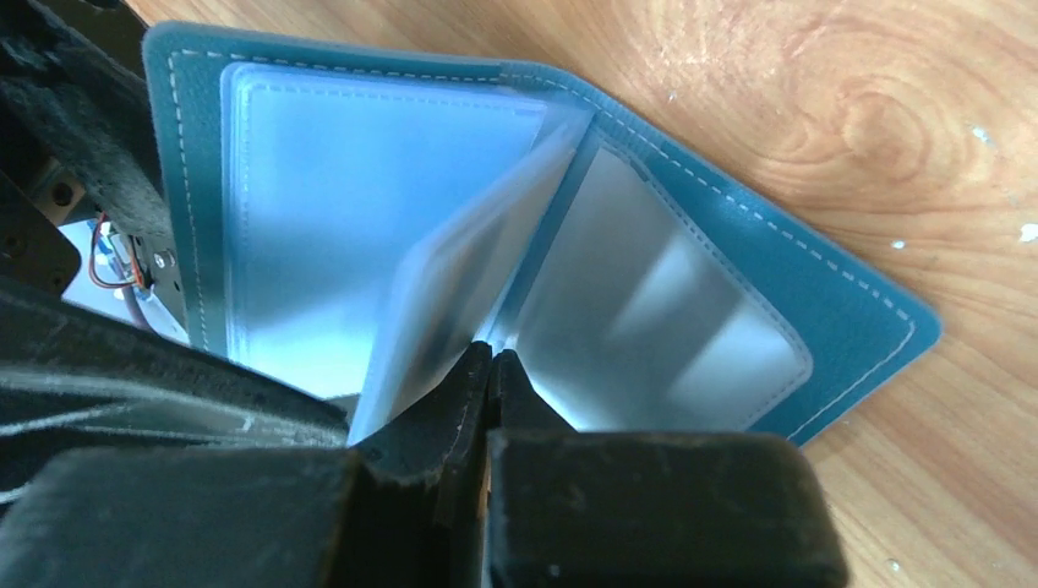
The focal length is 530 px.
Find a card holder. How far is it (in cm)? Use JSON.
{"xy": [430, 202], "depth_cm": 10.9}
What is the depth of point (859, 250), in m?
0.09
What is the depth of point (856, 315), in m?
0.10
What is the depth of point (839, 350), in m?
0.10
